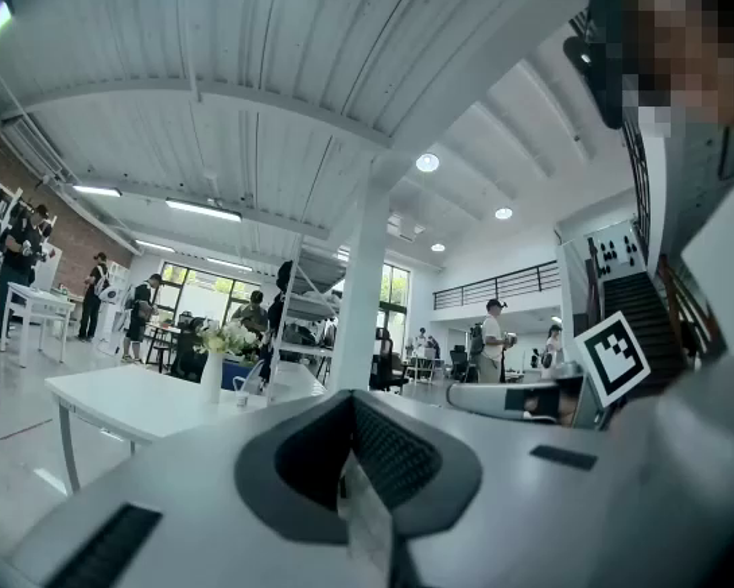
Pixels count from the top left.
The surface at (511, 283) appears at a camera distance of 5.5 m.
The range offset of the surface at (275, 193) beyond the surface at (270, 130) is 0.9 m.
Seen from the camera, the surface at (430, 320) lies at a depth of 6.4 m.
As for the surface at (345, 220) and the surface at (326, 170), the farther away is the surface at (345, 220).
